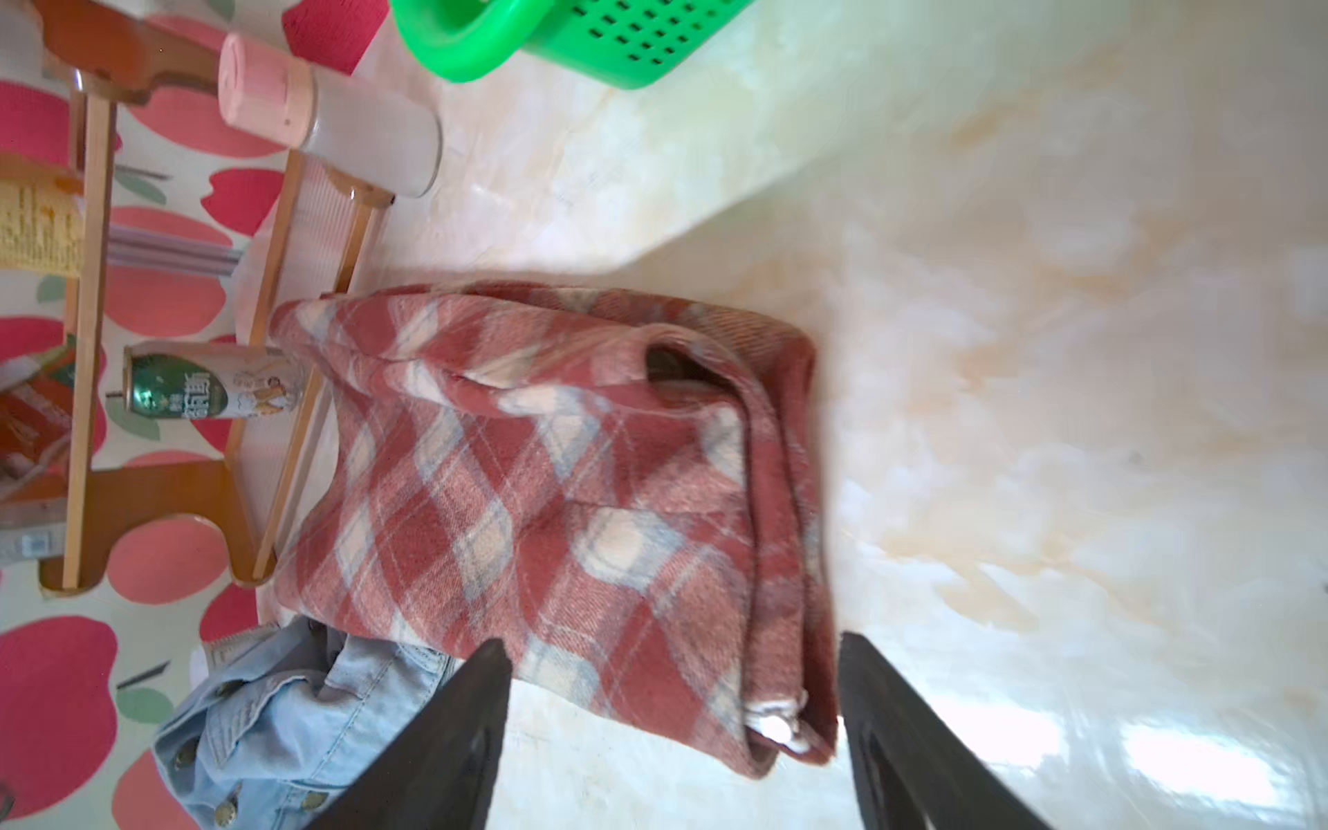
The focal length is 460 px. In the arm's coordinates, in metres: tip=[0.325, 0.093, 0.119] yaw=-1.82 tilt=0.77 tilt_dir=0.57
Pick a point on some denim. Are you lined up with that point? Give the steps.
Denim: at (297, 713)
Going straight down, the gripper lands at: (820, 554)
Error right in the picture ≈ -0.355 m
Error up in the picture ≈ -0.151 m
Picture right, in the arm's axes = (cos(yaw), sin(yaw)) = (cos(-1.82), sin(-1.82)) = (-0.247, -0.969)
Picture up, in the arm's axes = (-sin(yaw), cos(yaw)) = (0.969, -0.247)
Move = error right × picture right + error up × picture up = -0.355 × (-0.247, -0.969) + (-0.151) × (0.969, -0.247) = (-0.059, 0.381) m
New position = tip + move = (0.325, 0.093) + (-0.059, 0.381) = (0.266, 0.474) m
Distance to move = √((-0.059)² + 0.381²) = 0.386 m
Lined up (within 0.02 m)? 0.386 ≥ 0.02, so no
